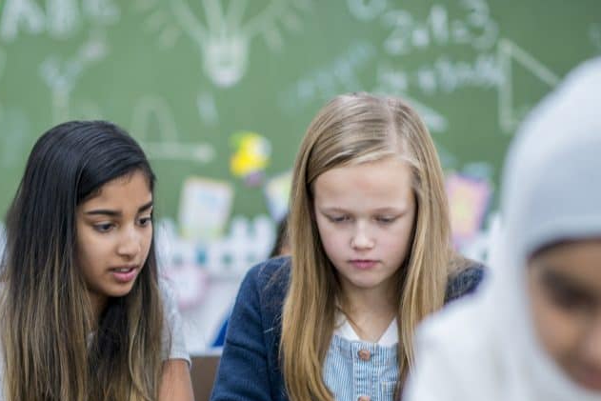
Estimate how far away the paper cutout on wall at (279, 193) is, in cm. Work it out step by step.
Edges: (279, 174), (275, 221)
Actual size: about 10.7 cm
Size in the image = sqrt((279 - 275)^2 + (221 - 174)^2) = 47 px
Focal length: about 2470 px
Distance = focal length * actual size / size in the image = 2470 * 10.7 / 47 = 562.3 cm
